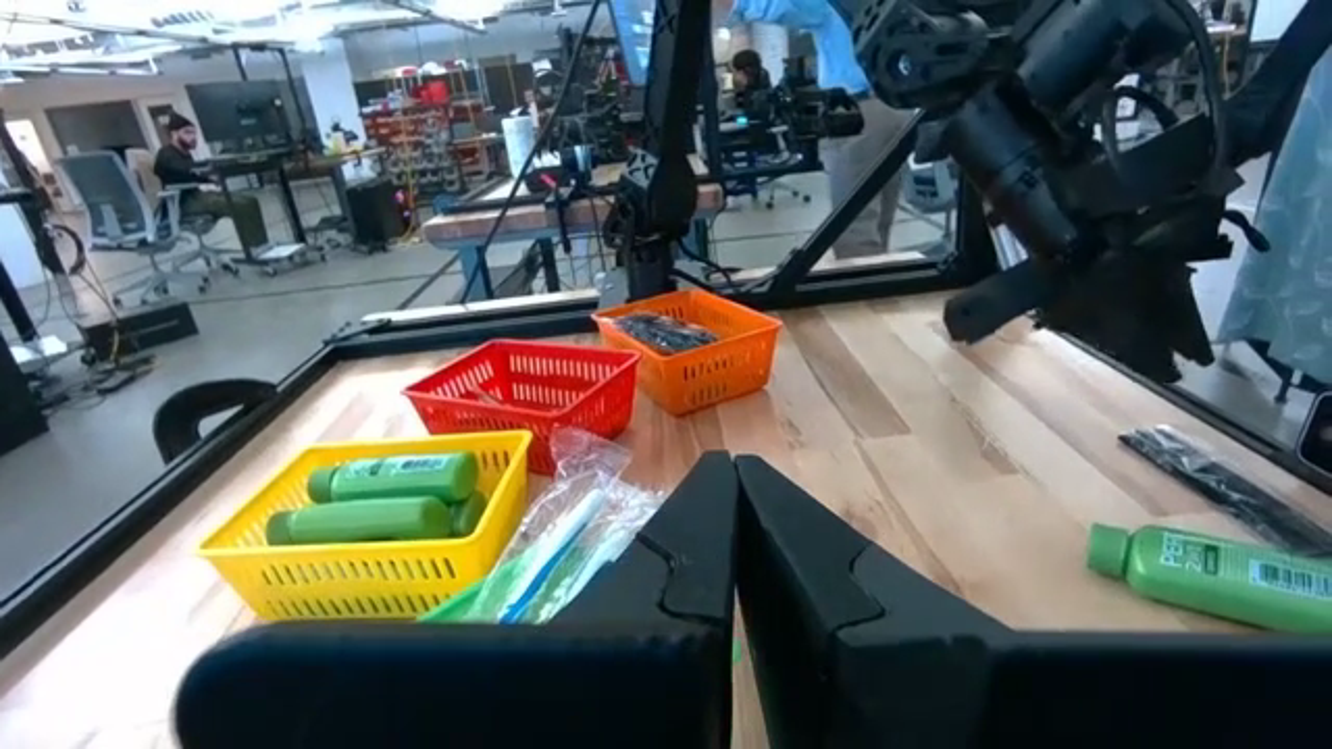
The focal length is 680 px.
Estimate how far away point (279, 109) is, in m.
4.01
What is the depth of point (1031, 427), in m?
0.46
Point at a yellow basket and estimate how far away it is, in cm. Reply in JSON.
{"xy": [390, 579], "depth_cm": 33.8}
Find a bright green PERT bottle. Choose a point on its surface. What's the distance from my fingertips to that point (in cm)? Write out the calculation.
Where the fingertips would meet: pixel (733, 498), depth ≈ 11.0 cm
Bright green PERT bottle: pixel (1245, 583), depth ≈ 27.9 cm
Forward = object depth − fingertip depth = 27.9 − 11.0 = 16.9 cm
Right of the fingertips ≈ 23.0 cm
Down from the fingertips ≈ 6.6 cm
Distance = √(forward² + right² + down²) = √(16.9² + 23.0² + 6.6²) = 29.3 cm
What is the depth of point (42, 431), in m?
2.70
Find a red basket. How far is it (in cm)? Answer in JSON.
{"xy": [552, 383], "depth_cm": 56.2}
